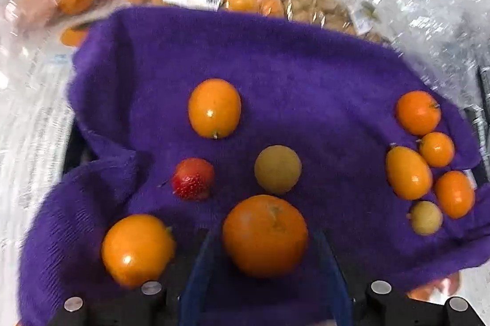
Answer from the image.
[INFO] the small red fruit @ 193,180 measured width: 2.0 centimetres
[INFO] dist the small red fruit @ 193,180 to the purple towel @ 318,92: 13.5 centimetres
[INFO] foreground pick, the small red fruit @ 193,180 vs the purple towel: The small red fruit
